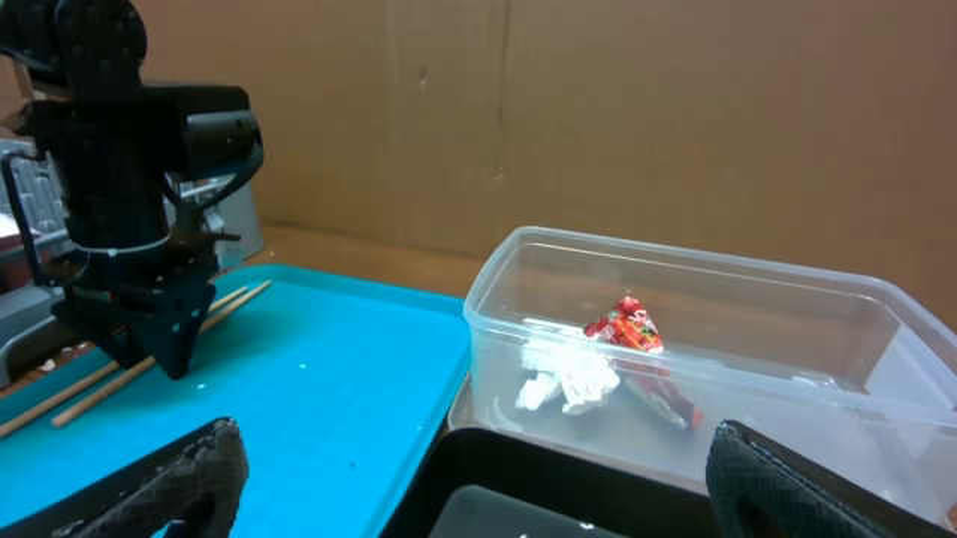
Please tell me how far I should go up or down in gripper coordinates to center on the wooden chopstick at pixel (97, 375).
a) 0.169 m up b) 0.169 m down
b
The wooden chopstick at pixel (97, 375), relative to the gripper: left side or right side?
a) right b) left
b
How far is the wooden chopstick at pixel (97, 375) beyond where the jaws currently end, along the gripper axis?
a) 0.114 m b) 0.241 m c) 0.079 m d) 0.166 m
b
